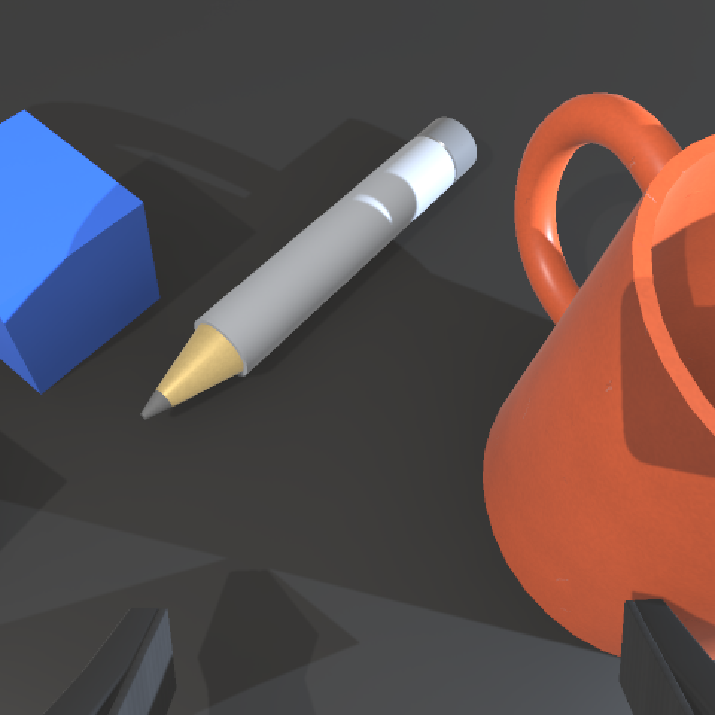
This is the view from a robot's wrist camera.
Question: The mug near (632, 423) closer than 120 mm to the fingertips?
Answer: yes

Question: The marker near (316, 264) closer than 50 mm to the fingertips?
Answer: no

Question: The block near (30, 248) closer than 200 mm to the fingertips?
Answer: yes

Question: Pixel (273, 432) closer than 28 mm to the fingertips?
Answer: no

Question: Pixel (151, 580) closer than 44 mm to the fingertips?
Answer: no

